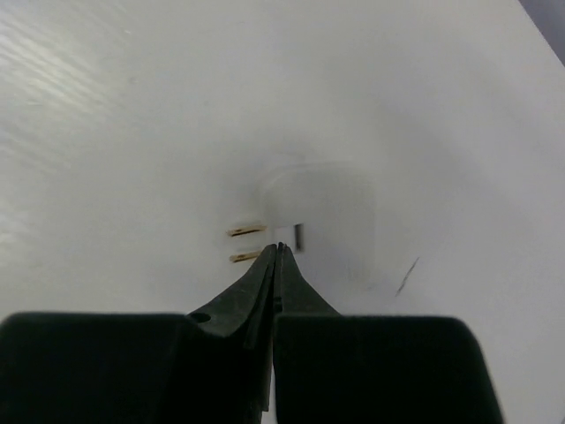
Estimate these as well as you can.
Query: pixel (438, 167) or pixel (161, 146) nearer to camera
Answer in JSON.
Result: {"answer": "pixel (161, 146)"}
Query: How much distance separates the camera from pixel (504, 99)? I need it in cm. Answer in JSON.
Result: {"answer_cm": 20.5}
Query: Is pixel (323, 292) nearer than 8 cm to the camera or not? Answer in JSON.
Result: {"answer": false}
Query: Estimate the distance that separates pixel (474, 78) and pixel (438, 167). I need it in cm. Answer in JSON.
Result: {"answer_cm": 5.3}
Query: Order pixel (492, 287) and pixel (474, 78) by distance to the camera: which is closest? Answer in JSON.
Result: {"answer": "pixel (474, 78)"}
